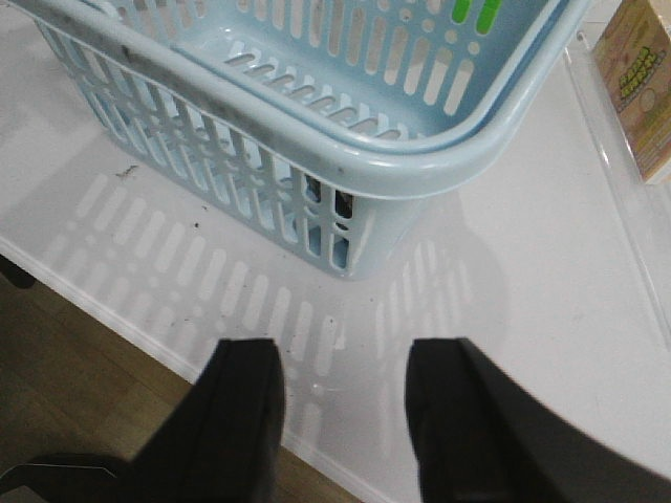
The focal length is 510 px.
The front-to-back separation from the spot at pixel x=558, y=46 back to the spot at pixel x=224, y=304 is twelve centimetres.
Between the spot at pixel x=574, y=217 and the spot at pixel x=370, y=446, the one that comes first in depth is the spot at pixel x=370, y=446.
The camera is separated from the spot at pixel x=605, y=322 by thirty-eight centimetres.
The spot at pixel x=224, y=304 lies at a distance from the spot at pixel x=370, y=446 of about fourteen centimetres.
